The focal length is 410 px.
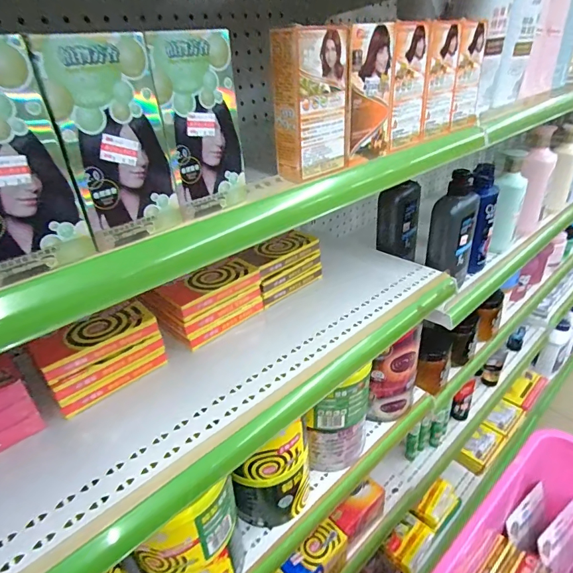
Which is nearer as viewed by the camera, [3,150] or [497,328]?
[3,150]

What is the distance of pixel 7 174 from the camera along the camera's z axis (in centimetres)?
22.3

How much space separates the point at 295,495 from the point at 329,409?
139 mm

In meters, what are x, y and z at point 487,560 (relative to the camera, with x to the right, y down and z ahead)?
(0.403, 0.549, 0.818)

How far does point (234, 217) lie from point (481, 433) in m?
1.578

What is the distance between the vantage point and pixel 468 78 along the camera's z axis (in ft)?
1.698

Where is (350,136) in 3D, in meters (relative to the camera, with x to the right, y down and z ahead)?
(0.063, -0.147, 0.400)

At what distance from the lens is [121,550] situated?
1.164 feet

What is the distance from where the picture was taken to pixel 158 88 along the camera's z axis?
267 millimetres

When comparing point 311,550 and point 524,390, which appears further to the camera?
point 524,390

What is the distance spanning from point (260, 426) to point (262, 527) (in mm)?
276

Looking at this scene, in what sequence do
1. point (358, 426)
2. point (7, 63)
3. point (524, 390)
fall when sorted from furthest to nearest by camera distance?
point (524, 390)
point (358, 426)
point (7, 63)

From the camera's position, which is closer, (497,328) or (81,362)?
(81,362)

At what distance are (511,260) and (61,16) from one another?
923 millimetres

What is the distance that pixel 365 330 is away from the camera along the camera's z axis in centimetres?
56.6

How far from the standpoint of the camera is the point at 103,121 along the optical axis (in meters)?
0.248

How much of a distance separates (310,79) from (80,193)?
0.682 feet

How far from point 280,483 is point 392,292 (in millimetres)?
329

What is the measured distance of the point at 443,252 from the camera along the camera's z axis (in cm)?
70.2

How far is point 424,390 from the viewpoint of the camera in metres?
0.831

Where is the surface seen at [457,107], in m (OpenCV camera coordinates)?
(0.218, -0.229, 0.520)

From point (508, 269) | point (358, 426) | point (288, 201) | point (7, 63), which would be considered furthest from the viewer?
point (508, 269)

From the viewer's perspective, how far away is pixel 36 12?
49.1cm
